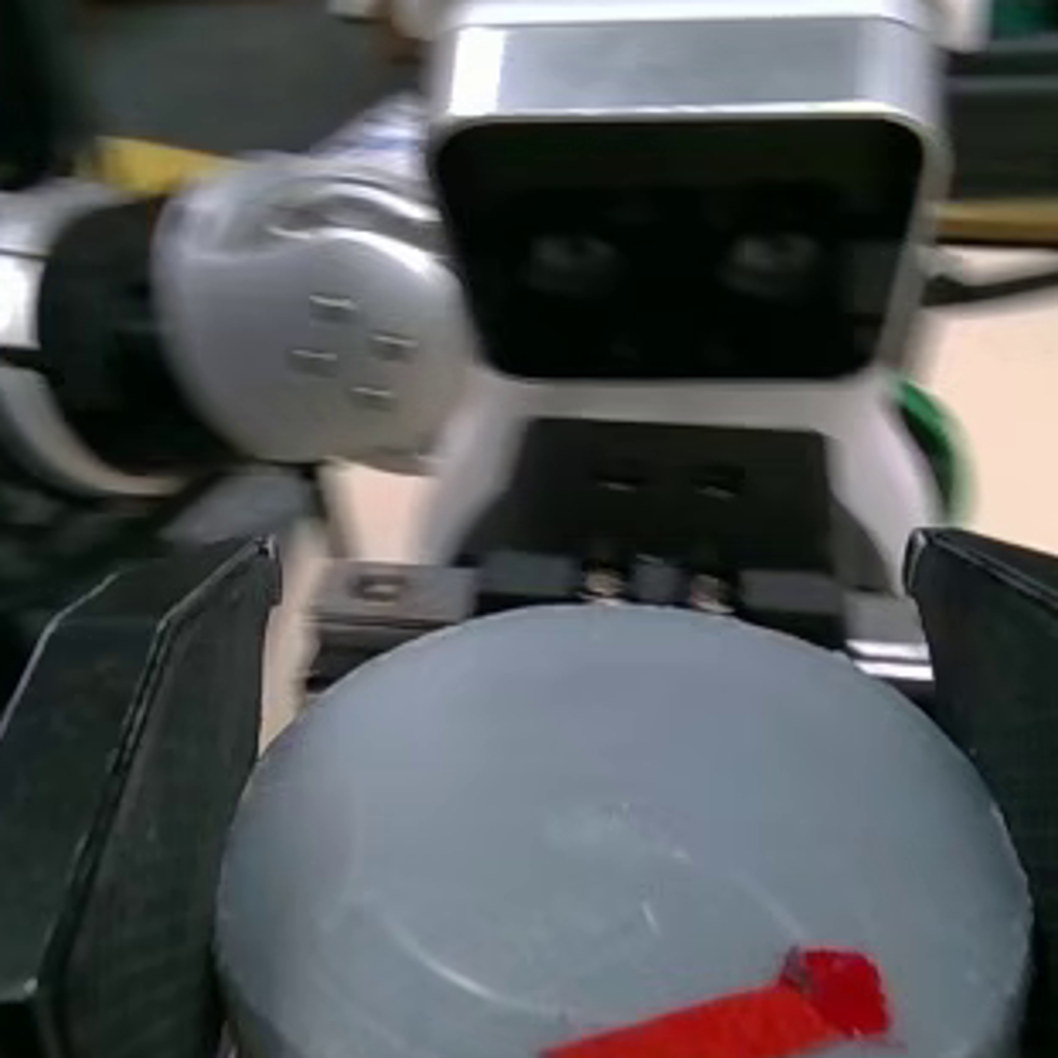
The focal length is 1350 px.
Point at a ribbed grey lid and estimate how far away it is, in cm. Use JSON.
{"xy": [614, 957], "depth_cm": 7.1}
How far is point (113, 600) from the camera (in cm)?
8.0
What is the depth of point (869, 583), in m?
0.14
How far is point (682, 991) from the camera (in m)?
0.07
